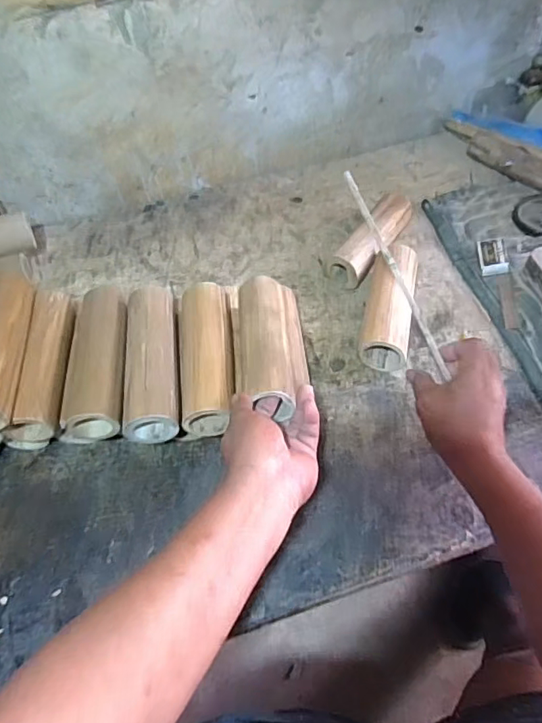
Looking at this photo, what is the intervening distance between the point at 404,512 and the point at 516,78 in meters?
0.831

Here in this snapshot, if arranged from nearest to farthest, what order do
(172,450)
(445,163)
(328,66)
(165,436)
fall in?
(165,436)
(172,450)
(328,66)
(445,163)

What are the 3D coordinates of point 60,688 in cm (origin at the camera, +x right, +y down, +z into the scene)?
(-12.3, 19.1, 30.7)

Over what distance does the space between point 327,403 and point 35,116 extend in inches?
22.69

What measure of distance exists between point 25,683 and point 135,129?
2.418 feet

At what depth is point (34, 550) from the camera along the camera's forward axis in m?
0.559

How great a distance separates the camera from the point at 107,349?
58.8 centimetres

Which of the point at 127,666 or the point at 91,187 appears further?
the point at 91,187

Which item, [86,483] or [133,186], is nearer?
[86,483]

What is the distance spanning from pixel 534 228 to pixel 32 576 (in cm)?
79.7

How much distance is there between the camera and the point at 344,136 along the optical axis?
92.7 cm

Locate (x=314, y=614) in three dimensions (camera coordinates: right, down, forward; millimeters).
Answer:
(81, 467, 971)

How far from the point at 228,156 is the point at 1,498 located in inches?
24.65

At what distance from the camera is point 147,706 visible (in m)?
0.321

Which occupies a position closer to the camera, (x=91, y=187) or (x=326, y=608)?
(x=91, y=187)

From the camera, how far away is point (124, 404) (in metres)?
0.548

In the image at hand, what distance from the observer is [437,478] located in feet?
1.880

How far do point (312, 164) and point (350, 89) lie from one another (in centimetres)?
13.6

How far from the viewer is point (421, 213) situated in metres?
0.833

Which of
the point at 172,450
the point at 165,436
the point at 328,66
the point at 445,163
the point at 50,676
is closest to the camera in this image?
the point at 50,676

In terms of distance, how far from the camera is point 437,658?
0.947 m

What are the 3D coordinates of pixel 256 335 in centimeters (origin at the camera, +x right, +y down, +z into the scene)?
(-1.5, -2.8, 56.8)

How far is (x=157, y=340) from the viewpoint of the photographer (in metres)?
0.575
